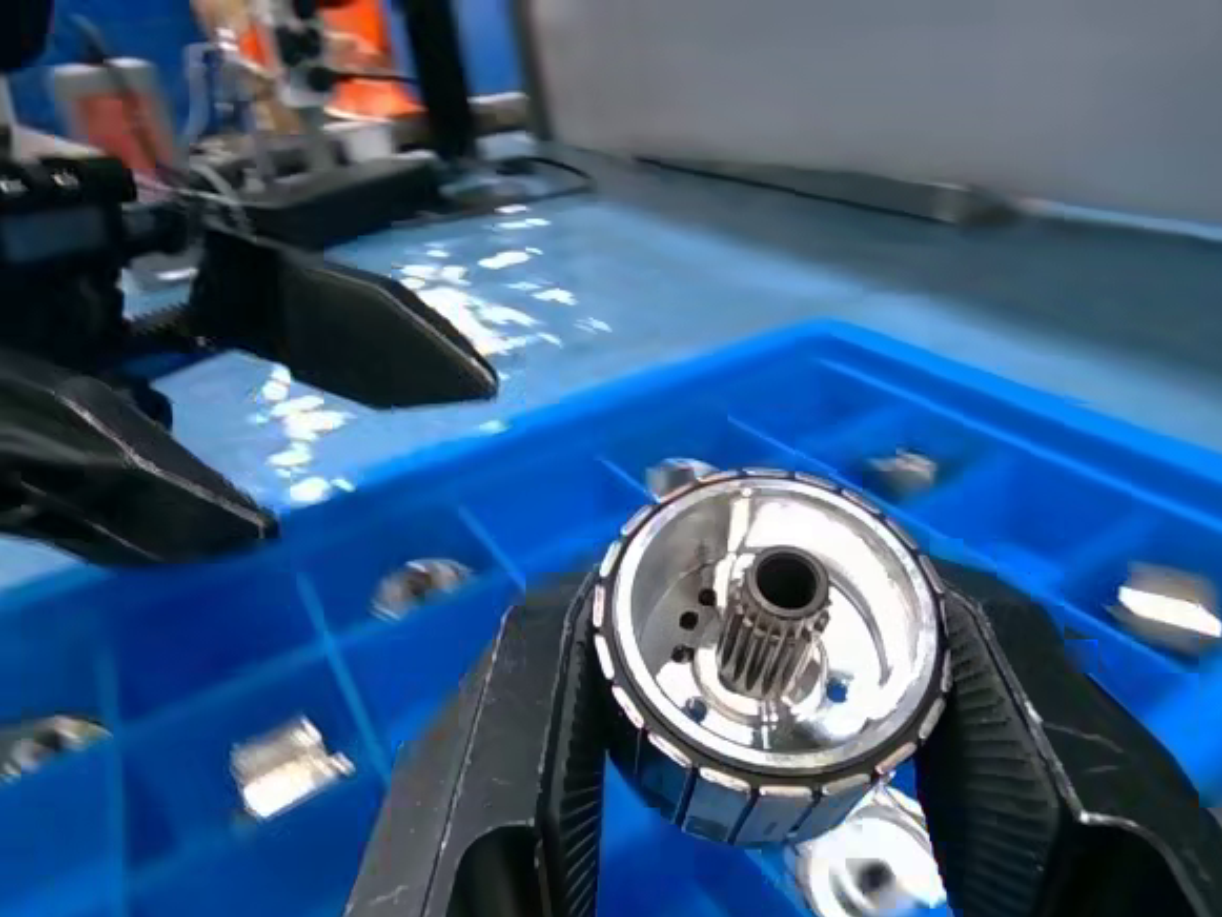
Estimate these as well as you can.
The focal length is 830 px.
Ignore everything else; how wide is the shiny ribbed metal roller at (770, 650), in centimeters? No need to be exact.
3 centimeters.
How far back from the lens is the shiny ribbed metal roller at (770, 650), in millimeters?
76 millimeters.
